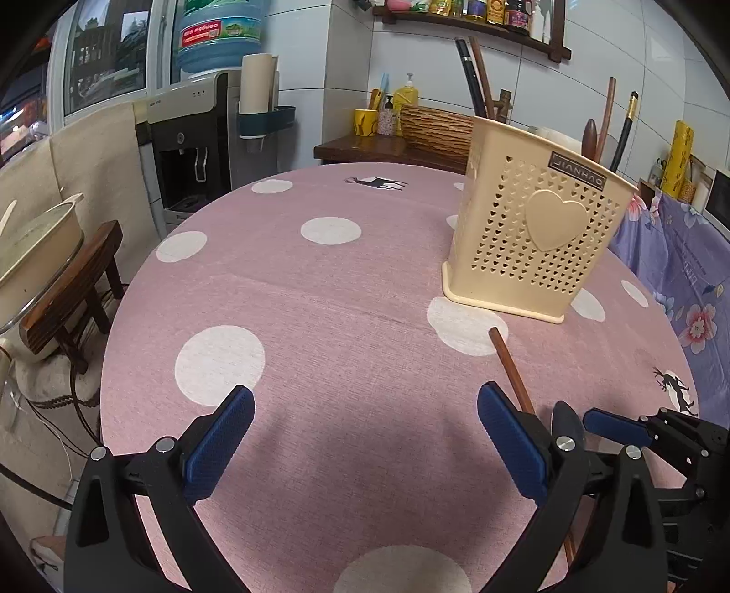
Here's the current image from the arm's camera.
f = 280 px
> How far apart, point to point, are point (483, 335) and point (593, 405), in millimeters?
119 millimeters.
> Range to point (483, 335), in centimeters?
21.1 centimeters.
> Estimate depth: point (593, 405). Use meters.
0.161 meters.
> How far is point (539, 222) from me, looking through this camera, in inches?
6.7 inches.
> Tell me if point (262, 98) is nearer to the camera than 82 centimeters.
Yes.
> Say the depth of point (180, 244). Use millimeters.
279 millimeters.
